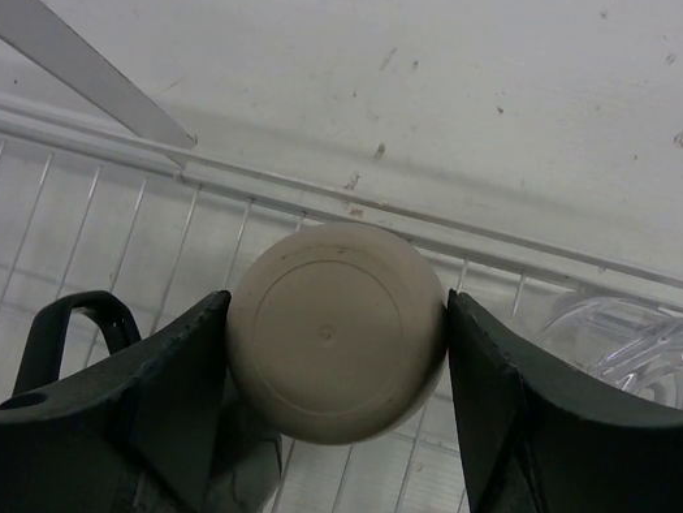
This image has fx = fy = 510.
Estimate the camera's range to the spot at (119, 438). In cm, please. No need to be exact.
Approx. 9 centimetres
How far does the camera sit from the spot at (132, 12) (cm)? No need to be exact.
Approx. 30 centimetres
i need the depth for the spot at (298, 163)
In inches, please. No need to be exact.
Approx. 11 inches
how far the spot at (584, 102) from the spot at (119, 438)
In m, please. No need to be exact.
Approx. 0.27 metres
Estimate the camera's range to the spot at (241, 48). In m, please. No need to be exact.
Approx. 0.29 metres
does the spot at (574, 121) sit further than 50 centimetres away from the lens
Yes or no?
No
